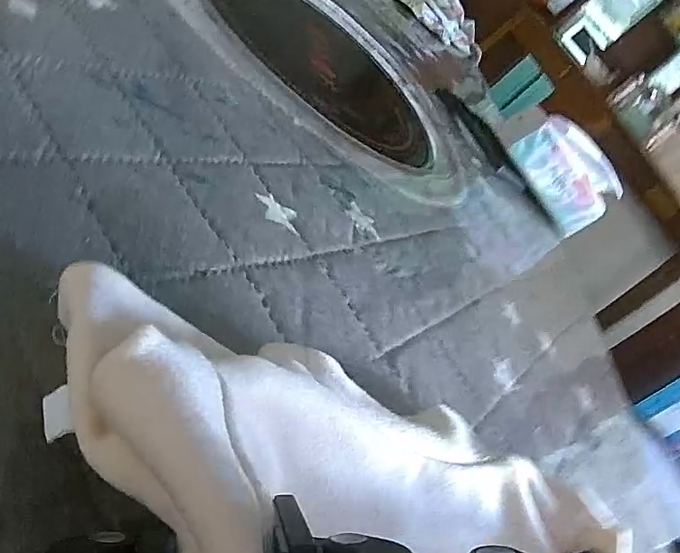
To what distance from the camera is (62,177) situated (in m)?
0.215

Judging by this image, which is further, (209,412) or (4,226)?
(4,226)

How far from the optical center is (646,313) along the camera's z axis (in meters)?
2.265

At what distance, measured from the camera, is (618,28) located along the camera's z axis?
3857mm

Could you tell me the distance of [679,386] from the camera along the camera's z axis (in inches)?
109.97

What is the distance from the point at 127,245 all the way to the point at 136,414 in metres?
0.097

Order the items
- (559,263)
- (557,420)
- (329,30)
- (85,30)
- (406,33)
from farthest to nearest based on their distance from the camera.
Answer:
(406,33)
(559,263)
(329,30)
(557,420)
(85,30)

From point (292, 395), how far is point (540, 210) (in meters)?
0.581

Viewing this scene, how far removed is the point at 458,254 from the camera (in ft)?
1.432

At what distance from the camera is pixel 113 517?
0.154 meters

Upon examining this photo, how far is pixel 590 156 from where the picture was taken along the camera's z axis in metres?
0.683

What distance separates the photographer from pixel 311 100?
42.5cm

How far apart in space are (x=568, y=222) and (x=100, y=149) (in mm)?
569

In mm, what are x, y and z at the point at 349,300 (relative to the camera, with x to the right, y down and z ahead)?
(4, 10, 300)

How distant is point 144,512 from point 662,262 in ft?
8.070

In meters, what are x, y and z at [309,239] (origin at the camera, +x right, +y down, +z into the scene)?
(-0.014, -0.017, 0.306)

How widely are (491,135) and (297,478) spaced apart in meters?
0.615

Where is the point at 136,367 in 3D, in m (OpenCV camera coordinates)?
(-0.043, 0.019, 0.139)

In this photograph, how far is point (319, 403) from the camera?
18.7 centimetres

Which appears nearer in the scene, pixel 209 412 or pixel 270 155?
pixel 209 412

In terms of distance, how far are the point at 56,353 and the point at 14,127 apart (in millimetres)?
92

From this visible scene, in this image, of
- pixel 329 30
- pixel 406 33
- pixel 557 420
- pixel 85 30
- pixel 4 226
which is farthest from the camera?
pixel 406 33

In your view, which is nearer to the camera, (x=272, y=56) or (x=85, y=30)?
(x=85, y=30)
